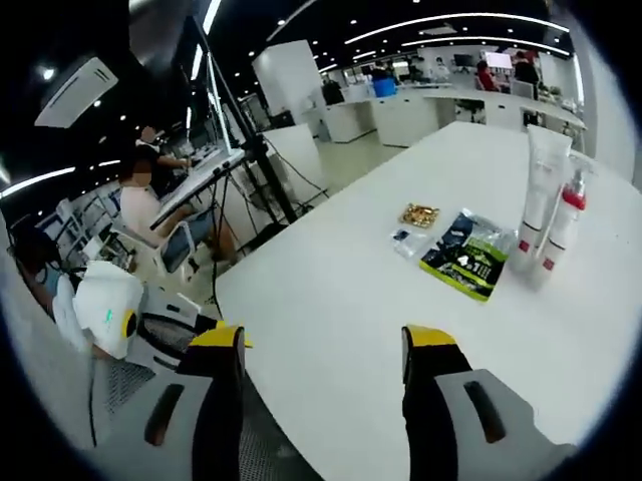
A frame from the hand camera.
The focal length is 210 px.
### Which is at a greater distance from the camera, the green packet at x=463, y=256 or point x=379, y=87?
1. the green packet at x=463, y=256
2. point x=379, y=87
2. point x=379, y=87

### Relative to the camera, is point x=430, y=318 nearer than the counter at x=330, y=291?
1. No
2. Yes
2. Yes

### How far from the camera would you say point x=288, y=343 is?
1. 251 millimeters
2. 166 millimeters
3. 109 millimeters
1. 251 millimeters

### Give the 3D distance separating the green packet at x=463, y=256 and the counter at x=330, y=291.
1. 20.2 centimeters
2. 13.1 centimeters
1. 20.2 centimeters

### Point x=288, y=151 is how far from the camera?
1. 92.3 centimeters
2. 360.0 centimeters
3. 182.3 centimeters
3. 182.3 centimeters

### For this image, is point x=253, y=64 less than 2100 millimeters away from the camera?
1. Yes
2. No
2. No

